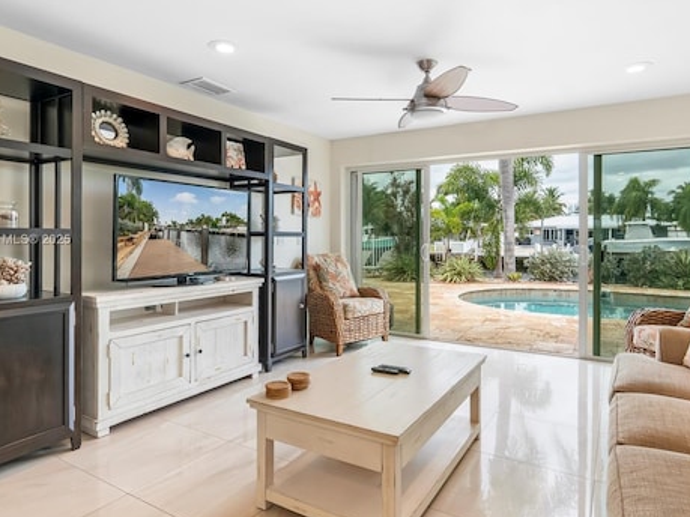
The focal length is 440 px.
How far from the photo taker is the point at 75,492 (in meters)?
2.11

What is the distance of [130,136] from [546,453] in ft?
11.1

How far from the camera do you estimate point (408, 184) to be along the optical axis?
5.19 metres

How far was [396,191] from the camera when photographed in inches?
208

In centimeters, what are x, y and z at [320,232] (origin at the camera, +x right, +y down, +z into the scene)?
(-29, -33, 544)

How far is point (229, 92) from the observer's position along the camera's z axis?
12.4 ft

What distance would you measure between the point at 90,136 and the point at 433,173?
3810 mm

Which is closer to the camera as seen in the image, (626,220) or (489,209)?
(626,220)

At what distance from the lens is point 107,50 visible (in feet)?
9.62

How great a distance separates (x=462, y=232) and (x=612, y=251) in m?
5.73

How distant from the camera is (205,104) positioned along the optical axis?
390cm

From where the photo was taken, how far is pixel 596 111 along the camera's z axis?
3.96m

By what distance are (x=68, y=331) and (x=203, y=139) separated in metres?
1.80

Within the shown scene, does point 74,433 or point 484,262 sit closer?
point 74,433

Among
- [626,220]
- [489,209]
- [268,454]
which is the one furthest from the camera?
[489,209]

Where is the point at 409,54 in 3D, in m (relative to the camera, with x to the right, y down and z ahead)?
(0.43, -1.36, 2.88)

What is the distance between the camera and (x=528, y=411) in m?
2.99

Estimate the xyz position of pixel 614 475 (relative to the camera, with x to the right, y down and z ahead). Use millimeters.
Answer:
(855, 686, 1408)

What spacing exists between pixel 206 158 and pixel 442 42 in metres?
2.01

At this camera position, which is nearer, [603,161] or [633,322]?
[633,322]

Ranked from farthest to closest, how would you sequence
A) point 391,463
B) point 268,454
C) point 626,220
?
point 626,220 → point 268,454 → point 391,463

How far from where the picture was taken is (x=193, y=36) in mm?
2719

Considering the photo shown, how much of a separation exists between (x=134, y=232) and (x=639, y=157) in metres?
4.29
